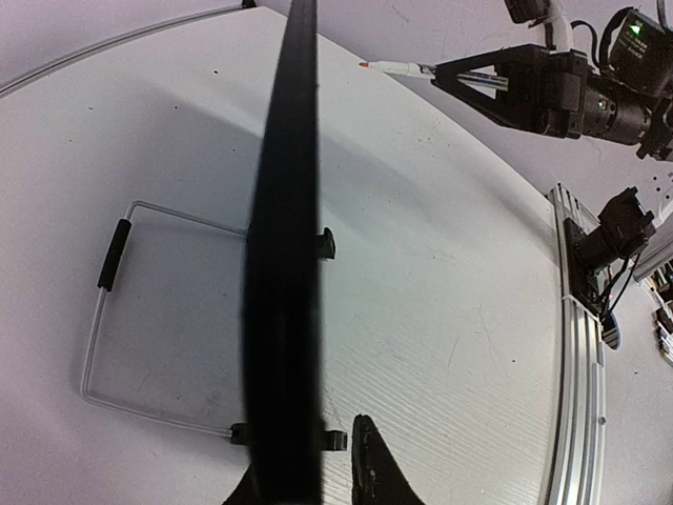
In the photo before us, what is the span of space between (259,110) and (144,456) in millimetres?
362

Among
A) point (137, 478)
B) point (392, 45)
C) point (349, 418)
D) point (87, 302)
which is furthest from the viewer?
point (392, 45)

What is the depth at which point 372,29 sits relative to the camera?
0.59m

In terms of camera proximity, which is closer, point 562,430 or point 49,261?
point 49,261

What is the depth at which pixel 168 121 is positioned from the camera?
32.8 cm

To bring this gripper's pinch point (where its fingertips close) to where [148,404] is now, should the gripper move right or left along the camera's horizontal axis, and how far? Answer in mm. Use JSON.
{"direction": "left", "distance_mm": 111}

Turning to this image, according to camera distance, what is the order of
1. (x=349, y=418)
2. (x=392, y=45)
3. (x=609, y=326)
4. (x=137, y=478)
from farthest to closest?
(x=392, y=45), (x=609, y=326), (x=349, y=418), (x=137, y=478)

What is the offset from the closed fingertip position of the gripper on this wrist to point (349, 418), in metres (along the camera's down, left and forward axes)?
(0.071, -0.015, 0.142)

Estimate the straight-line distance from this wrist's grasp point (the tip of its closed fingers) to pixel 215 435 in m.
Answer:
0.14

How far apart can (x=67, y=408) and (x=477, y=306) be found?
0.37m

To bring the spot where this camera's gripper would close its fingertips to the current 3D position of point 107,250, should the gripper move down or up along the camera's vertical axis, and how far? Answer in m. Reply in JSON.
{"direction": "up", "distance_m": 0.048}

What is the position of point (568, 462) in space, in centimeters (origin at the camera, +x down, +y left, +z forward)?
(22.7, -25.3, 26.9)

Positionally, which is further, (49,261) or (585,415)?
(585,415)

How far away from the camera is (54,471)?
13.8 centimetres

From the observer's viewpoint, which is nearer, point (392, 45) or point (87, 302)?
point (87, 302)

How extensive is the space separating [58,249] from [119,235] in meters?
0.05

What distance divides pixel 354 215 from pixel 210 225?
144 millimetres

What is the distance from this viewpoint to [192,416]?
0.645ft

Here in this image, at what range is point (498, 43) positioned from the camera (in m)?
0.51

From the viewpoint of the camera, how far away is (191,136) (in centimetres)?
32.9

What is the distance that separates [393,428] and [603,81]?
1.069 feet

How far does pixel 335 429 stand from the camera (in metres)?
0.23

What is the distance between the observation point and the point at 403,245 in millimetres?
358

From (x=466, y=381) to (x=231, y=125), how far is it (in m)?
0.35

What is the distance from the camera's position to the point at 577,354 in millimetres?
367

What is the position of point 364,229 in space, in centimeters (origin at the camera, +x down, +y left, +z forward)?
(-1.6, -3.6, 34.8)

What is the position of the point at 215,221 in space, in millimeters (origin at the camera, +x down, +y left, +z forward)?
(-20, 93, 285)
